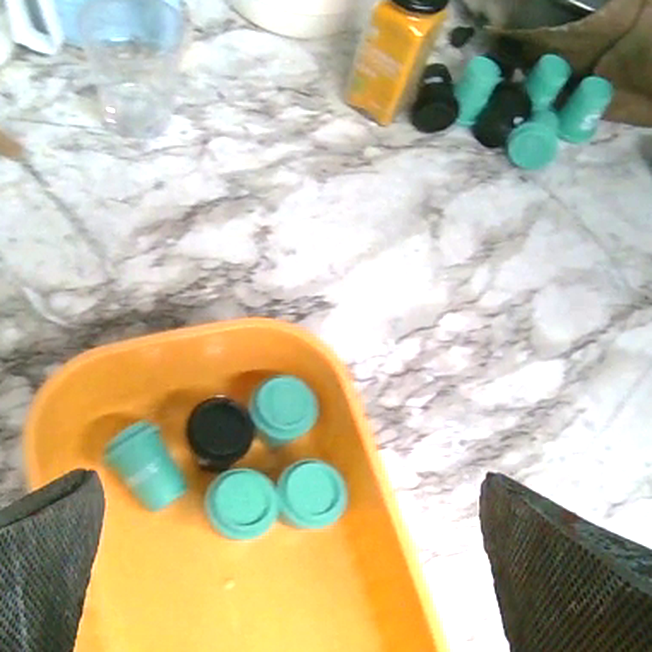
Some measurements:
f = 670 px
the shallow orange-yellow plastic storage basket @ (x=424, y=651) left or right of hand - Right
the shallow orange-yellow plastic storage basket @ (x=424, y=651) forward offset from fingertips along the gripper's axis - 3.0 cm
